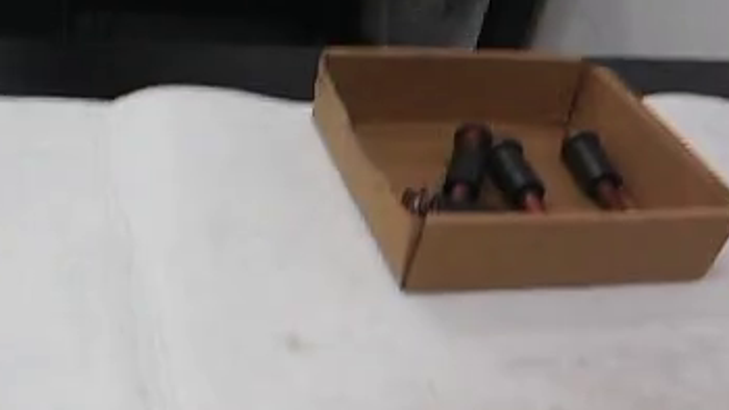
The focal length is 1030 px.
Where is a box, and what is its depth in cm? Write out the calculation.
Location: (565, 248)
Edge pixels: (338, 170), (713, 170)
Size in pixels = 713 - 338 = 375 px
Actual size ~ 17.3 cm
Distance = focal length * actual size / size in pixels = 1030 * 17.3 / 375 = 47.5 cm
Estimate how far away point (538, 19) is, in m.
1.511
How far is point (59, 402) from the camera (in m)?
0.347
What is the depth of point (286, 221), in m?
0.456
